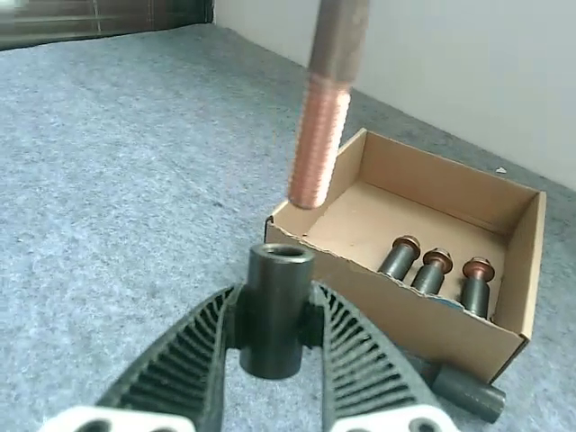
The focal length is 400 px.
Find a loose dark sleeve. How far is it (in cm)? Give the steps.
Location: (466, 390)
Endpoints: (459, 407), (475, 378)
Apparent size = √((475 − 459)² + (407 − 378)²) = 33 px
True size ≈ 1.7 cm
Depth = focal length × true size / apparent size = 400 × 1.7 / 33 = 20.6 cm
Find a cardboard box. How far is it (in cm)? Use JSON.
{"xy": [517, 271], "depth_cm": 26.7}
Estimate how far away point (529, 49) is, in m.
0.39
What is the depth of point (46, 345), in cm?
22.2
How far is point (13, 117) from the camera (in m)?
0.40
